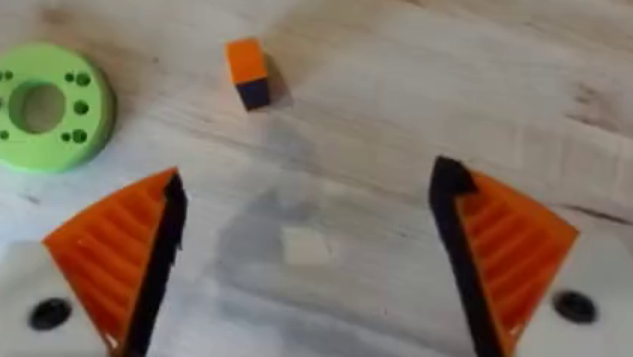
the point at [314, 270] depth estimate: 38.2 cm
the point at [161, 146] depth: 38.8 cm
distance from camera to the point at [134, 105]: 39.1 cm
